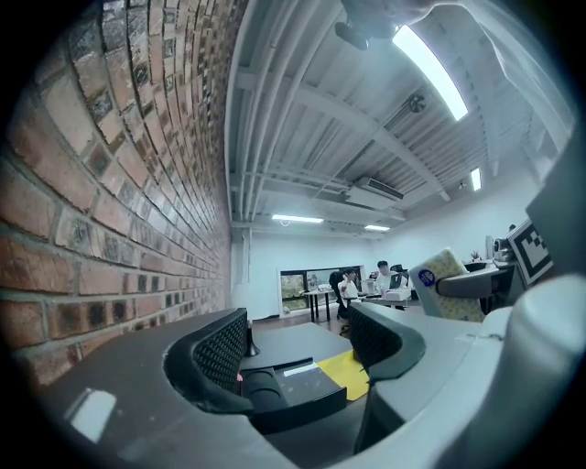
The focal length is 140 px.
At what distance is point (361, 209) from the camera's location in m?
3.232

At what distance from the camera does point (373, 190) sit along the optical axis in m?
2.468

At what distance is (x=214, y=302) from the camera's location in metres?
1.197

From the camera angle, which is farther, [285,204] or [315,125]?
[285,204]

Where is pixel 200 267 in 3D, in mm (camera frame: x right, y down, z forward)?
(-633, 216, 813)

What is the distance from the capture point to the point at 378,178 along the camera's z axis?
97.31 inches

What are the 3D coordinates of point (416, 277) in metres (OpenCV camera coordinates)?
(0.193, 0.066, 0.173)

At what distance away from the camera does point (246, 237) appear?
3477 millimetres

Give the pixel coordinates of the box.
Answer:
[298, 393]

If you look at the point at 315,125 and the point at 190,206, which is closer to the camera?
the point at 190,206

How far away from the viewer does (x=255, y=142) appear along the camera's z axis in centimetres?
136.5

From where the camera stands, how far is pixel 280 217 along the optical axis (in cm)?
278.9

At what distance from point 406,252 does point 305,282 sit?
3422mm

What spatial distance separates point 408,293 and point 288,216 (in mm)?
2354

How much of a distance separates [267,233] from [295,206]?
3.860 ft

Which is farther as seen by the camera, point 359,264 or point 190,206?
point 359,264

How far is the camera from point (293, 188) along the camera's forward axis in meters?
2.518

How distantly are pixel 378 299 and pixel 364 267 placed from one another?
12.160 feet
